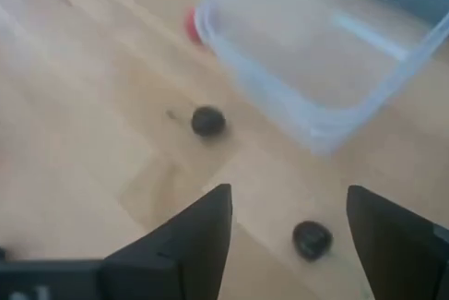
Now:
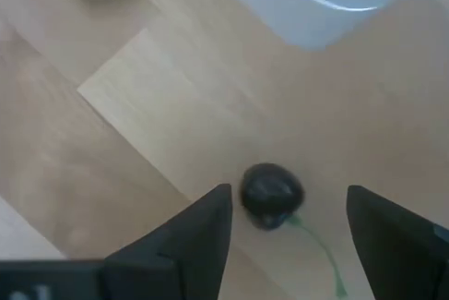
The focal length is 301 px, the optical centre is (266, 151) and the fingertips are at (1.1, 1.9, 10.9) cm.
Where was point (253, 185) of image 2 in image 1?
[300, 233]
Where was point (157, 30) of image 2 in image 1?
[243, 153]
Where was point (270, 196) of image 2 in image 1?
[311, 237]
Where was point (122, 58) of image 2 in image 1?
[225, 170]
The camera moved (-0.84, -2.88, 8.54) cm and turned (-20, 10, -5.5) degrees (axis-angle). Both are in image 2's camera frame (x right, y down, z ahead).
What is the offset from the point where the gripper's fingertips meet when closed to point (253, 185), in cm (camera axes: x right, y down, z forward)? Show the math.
Match in image 1: (300, 233)
Lens distortion: small
With the camera's turn undone = (300, 233) rotated by (20, -10, 5.5) degrees = (244, 126)
Parallax in y = 126 − 185 = -59 px
Pixels from centre = 126 − 151 = -25 px
Depth = (focal length × move down − pixels from centre × move ahead) ÷ parallax = (301 × (-2.88) − (-25) × 8.54) ÷ (-59) = (-866.88 − (-213.5)) ÷ (-59) = -653.38 ÷ (-59) = 11.1 cm
Right of the camera = (x − centre x) × depth ÷ focal length = (253 − 266) × 11.1 ÷ 301 = -0.5 cm
Down from the camera = (y − centre y) × depth ÷ focal length = (185 − 151) × 11.1 ÷ 301 = 1.3 cm
From the fingertips = (right, down, depth) − fingertips = (-0.5, 1.3, 11.1) − (1.1, 1.9, 10.9) = (-1.6, -0.6, 0.2) cm
Between the fingers? yes
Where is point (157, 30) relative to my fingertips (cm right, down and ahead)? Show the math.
Match in image 1: (243, 153)
Lens distortion: small
With the camera's turn undone = (243, 153) rotated by (20, -10, 5.5) degrees = (190, 37)
Parallax in x = 190 − 157 = 33 px
Pixels from centre = 190 − 266 = -76 px
Depth = (focal length × move right − pixels from centre × move ahead) ÷ parallax = (301 × (-0.84) − (-76) × 8.54) ÷ 33 = (-252.84 − (-649.04)) ÷ 33 = 396.2 ÷ 33 = 12.0 cm
Right of the camera = (x − centre x) × depth ÷ focal length = (157 − 266) × 12.0 ÷ 301 = -4.3 cm
Down from the camera = (y − centre y) × depth ÷ focal length = (30 − 151) × 12.0 ÷ 301 = -4.8 cm
From the fingertips = (right, down, depth) − fingertips = (-4.3, -4.8, 12.0) − (1.1, 1.9, 10.9) = (-5.4, -6.7, 1.1) cm
Between the fingers? no
